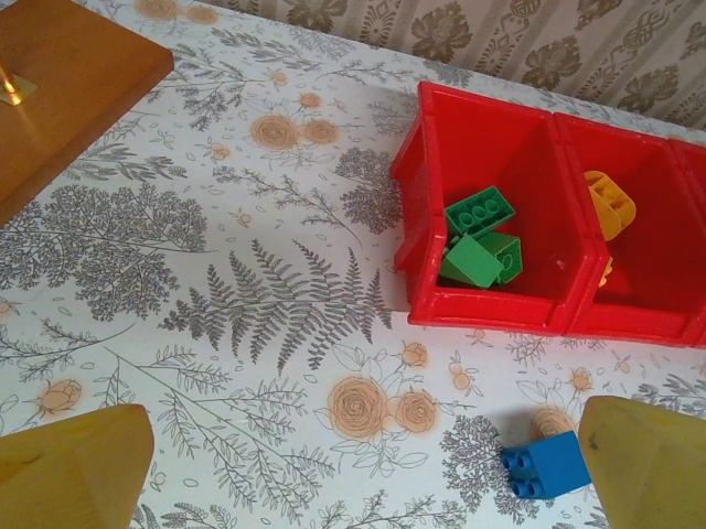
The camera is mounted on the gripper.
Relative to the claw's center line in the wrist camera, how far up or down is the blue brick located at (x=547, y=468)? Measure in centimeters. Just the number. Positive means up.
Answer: -15.7
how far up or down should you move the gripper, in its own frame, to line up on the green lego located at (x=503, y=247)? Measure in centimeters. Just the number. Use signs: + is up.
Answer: -6.1
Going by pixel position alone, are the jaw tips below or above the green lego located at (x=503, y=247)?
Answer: below
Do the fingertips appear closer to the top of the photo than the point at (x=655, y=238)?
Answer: no
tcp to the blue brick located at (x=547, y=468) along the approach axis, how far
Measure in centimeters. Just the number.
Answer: 11.3
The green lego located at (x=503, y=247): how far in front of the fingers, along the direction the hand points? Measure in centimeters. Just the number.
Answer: 23.7
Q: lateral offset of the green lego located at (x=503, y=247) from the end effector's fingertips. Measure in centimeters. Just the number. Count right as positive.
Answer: 11.1
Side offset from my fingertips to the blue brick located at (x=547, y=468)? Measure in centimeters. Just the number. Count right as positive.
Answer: 11.6
